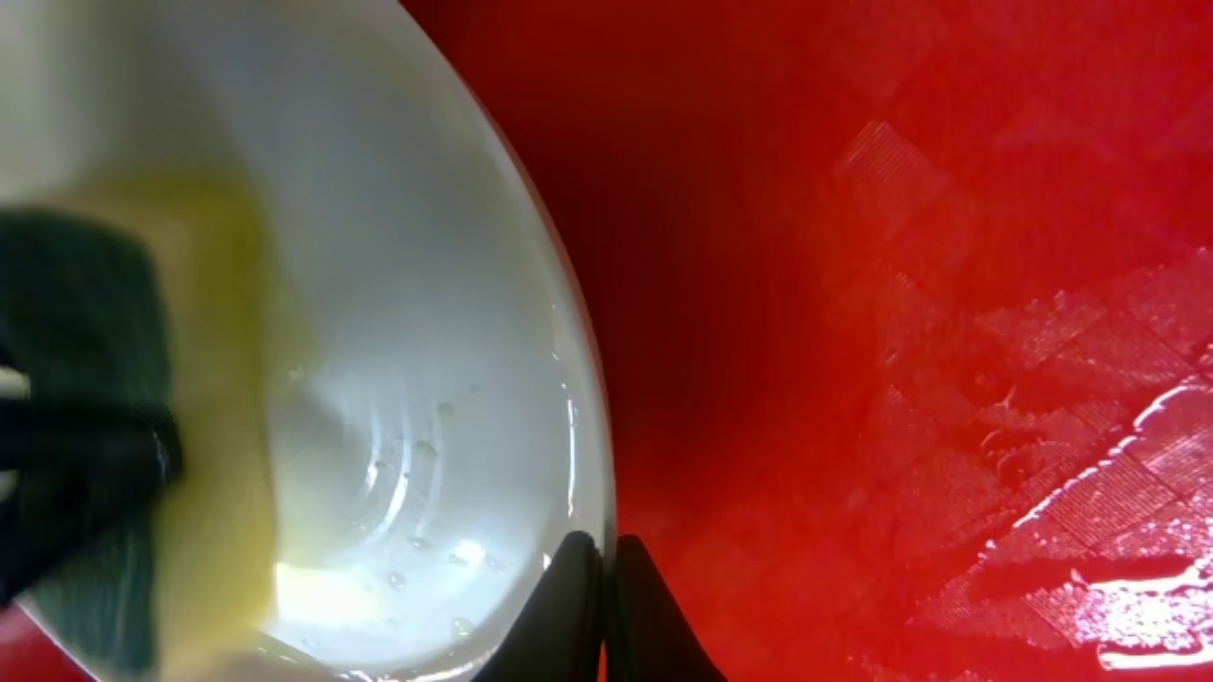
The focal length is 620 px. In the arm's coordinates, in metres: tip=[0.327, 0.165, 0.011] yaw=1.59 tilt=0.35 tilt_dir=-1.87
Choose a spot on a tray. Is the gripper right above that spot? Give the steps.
Tray: at (910, 285)
Where the gripper would land: (630, 508)
Gap right in the picture ≈ 0.038 m
Gap up in the picture ≈ 0.043 m
Picture right, in the arm's axes = (cos(yaw), sin(yaw)) = (cos(1.59), sin(1.59)) = (-0.019, 1.000)
Picture up, in the arm's axes = (-sin(yaw), cos(yaw)) = (-1.000, -0.019)
Move = gap right × picture right + gap up × picture up = 0.038 × (-0.019, 1.000) + 0.043 × (-1.000, -0.019) = (-0.044, 0.037) m
Target = tip + move = (0.327, 0.165) + (-0.044, 0.037) = (0.283, 0.202) m
Distance to move = √((-0.044)² + 0.037²) = 0.057 m
Lined up (within 0.02 m)? 0.057 ≥ 0.02, so no
